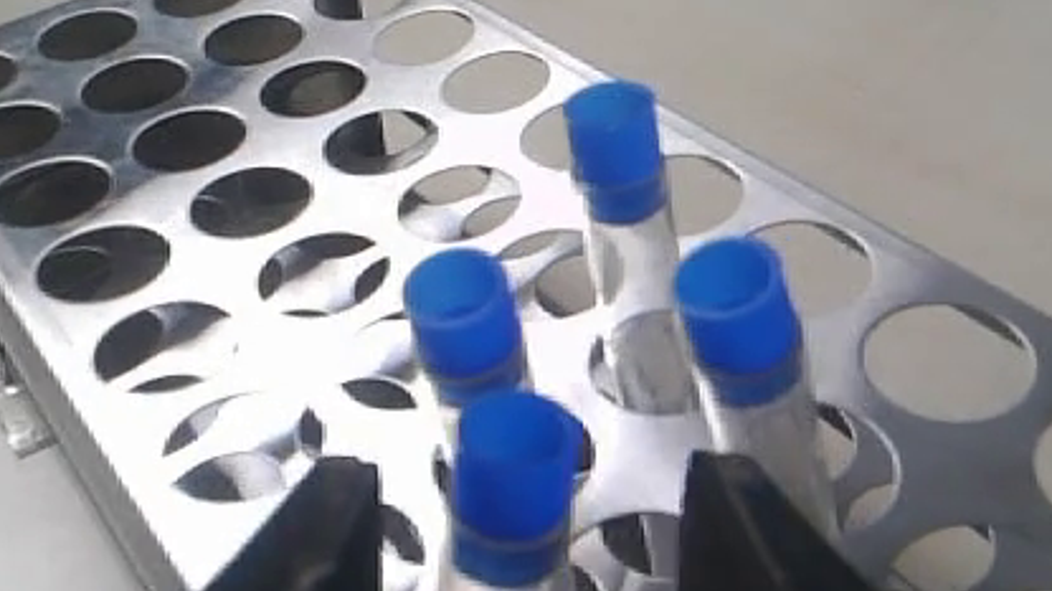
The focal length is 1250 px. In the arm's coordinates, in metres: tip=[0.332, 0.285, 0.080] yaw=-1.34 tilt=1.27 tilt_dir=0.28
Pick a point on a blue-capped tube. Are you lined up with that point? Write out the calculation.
Blue-capped tube: pixel (741, 323)
Spot straight below the gripper: (533, 541)
Error right in the image ≈ 0.022 m
Error up in the image ≈ 0.015 m
Image right, in the arm's axes = (cos(yaw), sin(yaw)) = (cos(-1.34), sin(-1.34)) = (0.229, -0.973)
Image up, in the arm's axes = (-sin(yaw), cos(yaw)) = (0.973, 0.229)
Move = error right × image right + error up × image up = 0.022 × (0.229, -0.973) + 0.015 × (0.973, 0.229) = (0.020, -0.018) m
New position = tip + move = (0.332, 0.285) + (0.020, -0.018) = (0.352, 0.267) m
Distance to move = √(0.020² + (-0.018)²) = 0.027 m
Lined up (within 0.02 m)? 0.027 ≥ 0.02, so no
